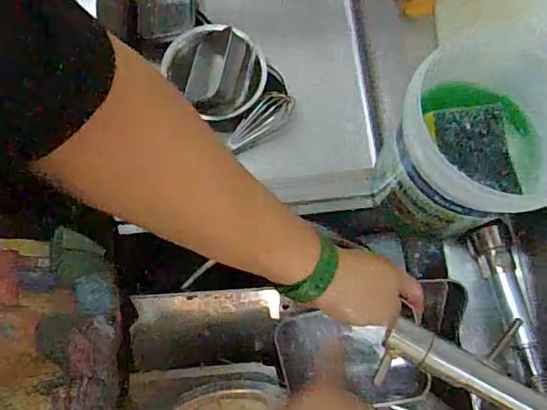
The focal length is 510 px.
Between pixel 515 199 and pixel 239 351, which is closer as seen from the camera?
pixel 515 199

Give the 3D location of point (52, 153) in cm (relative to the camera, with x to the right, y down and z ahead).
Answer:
(-13.2, -3.1, 31.1)

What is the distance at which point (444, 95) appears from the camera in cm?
54.4

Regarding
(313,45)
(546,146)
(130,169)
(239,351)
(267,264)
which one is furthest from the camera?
(313,45)

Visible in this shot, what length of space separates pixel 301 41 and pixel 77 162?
2.442ft

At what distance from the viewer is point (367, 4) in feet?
3.16

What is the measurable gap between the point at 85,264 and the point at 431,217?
0.33 m

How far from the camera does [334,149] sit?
3.189ft

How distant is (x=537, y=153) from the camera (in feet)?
1.66

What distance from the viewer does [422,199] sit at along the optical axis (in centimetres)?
49.0

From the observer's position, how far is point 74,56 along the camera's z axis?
299mm

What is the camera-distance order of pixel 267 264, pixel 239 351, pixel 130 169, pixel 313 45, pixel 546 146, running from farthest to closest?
1. pixel 313 45
2. pixel 239 351
3. pixel 546 146
4. pixel 267 264
5. pixel 130 169

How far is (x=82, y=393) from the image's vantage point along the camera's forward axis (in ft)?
0.98

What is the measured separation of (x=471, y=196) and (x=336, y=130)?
1.855 feet

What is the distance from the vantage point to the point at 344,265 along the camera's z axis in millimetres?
441

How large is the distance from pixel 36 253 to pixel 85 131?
0.253ft

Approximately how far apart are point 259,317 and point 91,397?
31.8 cm

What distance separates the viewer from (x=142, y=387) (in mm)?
565

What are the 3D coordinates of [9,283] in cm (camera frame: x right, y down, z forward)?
(-14.3, 4.3, 28.2)

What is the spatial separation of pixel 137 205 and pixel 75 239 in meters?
0.05

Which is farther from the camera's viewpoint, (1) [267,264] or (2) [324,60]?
(2) [324,60]

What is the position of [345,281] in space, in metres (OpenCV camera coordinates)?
(0.062, 0.065, 0.434)

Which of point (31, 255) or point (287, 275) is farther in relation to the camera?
point (287, 275)
